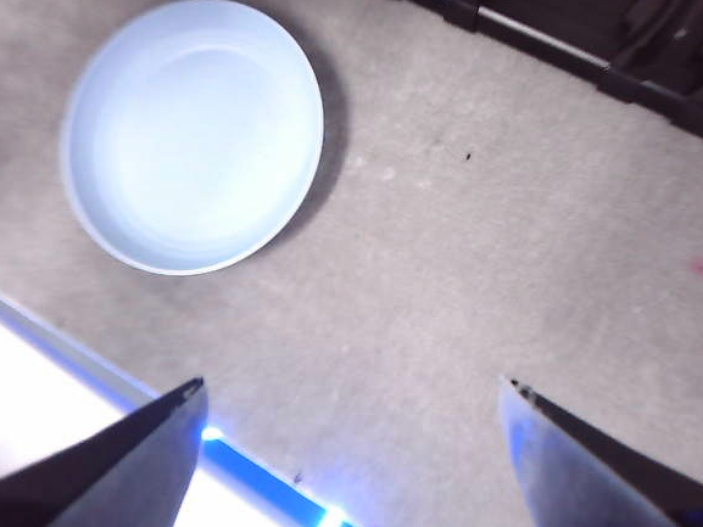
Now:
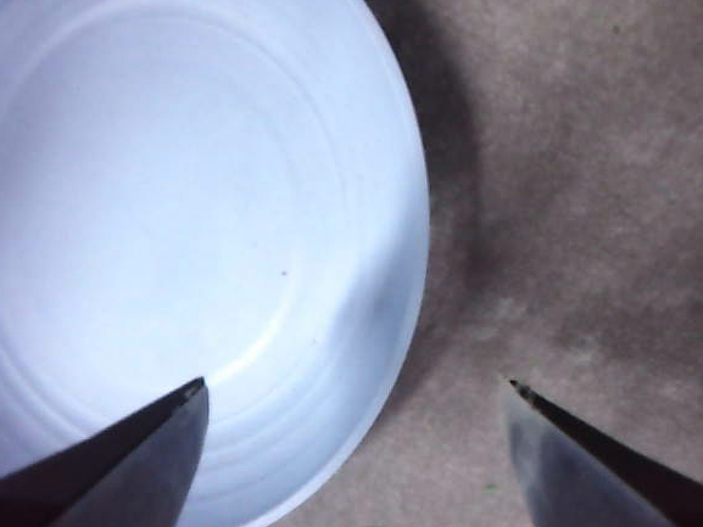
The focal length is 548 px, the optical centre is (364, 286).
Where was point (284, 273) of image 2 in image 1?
[267, 156]
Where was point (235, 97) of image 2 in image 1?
[245, 85]
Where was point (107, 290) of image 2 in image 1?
[183, 172]
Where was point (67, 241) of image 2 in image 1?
[164, 152]
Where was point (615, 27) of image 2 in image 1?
[392, 53]
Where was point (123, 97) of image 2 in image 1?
[194, 88]
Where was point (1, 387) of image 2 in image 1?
[127, 221]
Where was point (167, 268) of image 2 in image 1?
[213, 159]
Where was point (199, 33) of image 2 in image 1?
[230, 60]
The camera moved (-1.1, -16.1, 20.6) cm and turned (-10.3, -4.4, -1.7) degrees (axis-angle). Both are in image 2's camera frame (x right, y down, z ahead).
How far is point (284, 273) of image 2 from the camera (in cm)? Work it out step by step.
Same point in image 1: (267, 156)
Lens distortion: small
Without the rotation = (267, 156) rotated by (10.3, 4.4, 1.7) degrees = (311, 46)
Disparity in y = 46 - 273 = -227 px
Pixels from centre = 46 - 286 = -240 px
Depth = (focal length * move down - pixels from centre * move ahead) / disparity = (548 * (-16.1) - (-240) * 20.6) / (-227) = (-8822.8 - (-4944)) / (-227) = -3878.8 / (-227) = 17.1 cm
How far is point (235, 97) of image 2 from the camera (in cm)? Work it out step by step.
Same point in image 1: (245, 85)
Lens distortion: small
Without the rotation = (245, 85) rotated by (10.3, 4.4, 1.7) degrees = (288, -35)
Disparity in y = -35 - 97 = -132 px
Pixels from centre = -35 - 286 = -321 px
Depth = (focal length * move down - pixels from centre * move ahead) / disparity = (548 * (-16.1) - (-321) * 20.6) / (-132) = (-8822.8 - (-6612.6)) / (-132) = -2210.2 / (-132) = 16.7 cm
